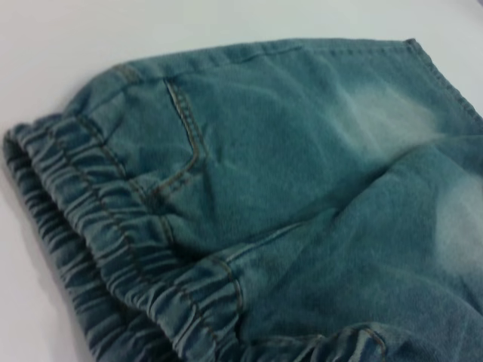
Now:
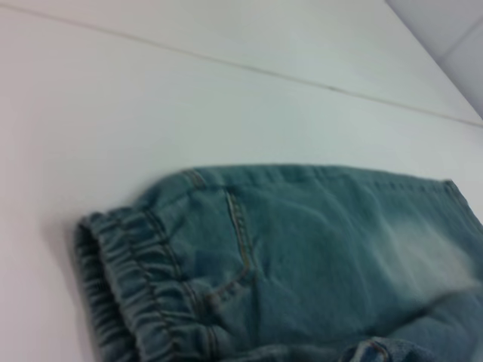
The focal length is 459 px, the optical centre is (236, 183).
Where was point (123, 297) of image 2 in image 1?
[65, 203]
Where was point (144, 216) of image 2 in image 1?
[76, 120]
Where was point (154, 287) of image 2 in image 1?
[98, 189]
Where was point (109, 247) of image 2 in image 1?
[40, 157]
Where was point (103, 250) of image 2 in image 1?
[35, 160]
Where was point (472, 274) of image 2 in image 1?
[436, 128]
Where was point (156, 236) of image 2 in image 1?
[93, 139]
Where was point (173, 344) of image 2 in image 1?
[126, 237]
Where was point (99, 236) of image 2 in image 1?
[28, 147]
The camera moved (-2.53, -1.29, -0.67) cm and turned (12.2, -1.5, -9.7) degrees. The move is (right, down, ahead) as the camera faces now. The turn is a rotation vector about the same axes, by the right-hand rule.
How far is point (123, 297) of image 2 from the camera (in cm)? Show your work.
Match in image 1: (65, 203)
Lens distortion: small
Corrected for the turn = (65, 203) rotated by (-12.2, 1.5, 9.7) degrees = (65, 273)
Disparity in x = 65 - 123 = -58 px
Pixels from centre = 65 - 236 = -171 px
Depth = (focal length * move right - pixels from centre * move ahead) / disparity = (459 * (-2.53) - (-171) * (-0.67)) / (-58) = (-1161.27 - 114.57) / (-58) = -1275.84 / (-58) = 22.0 cm
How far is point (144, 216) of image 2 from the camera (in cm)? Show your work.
Match in image 1: (76, 120)
Lens distortion: small
Corrected for the turn = (76, 120) rotated by (-12.2, 1.5, 9.7) degrees = (96, 193)
Disparity in x = 96 - 144 = -48 px
Pixels from centre = 96 - 236 = -140 px
Depth = (focal length * move right - pixels from centre * move ahead) / disparity = (459 * (-2.53) - (-140) * (-0.67)) / (-48) = (-1161.27 - 93.8) / (-48) = -1255.07 / (-48) = 26.1 cm
